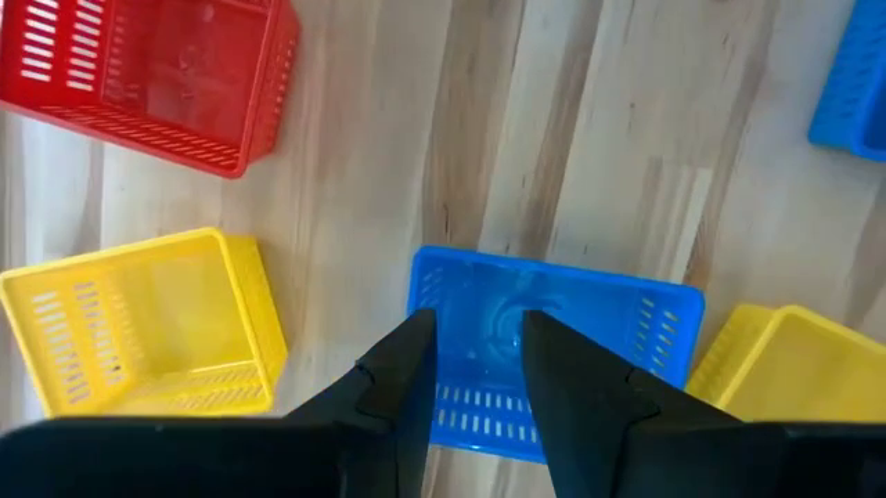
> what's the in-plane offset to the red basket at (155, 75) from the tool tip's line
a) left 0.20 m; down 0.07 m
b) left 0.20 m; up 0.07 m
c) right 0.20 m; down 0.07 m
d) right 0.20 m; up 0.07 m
b) left 0.20 m; up 0.07 m
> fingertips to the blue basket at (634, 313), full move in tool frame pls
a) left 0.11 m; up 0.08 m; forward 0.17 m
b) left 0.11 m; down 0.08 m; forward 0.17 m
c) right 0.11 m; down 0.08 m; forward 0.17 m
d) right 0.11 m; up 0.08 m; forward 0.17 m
c) right 0.11 m; down 0.08 m; forward 0.17 m
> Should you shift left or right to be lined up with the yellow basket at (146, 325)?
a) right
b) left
b) left
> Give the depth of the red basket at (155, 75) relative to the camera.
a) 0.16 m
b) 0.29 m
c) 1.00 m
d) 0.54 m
b) 0.29 m
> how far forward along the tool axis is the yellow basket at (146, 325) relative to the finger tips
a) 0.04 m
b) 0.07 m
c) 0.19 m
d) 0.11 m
c) 0.19 m
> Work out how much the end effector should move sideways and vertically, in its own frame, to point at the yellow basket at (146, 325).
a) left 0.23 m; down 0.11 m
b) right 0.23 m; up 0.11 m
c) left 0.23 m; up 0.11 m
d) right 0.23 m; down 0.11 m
a) left 0.23 m; down 0.11 m
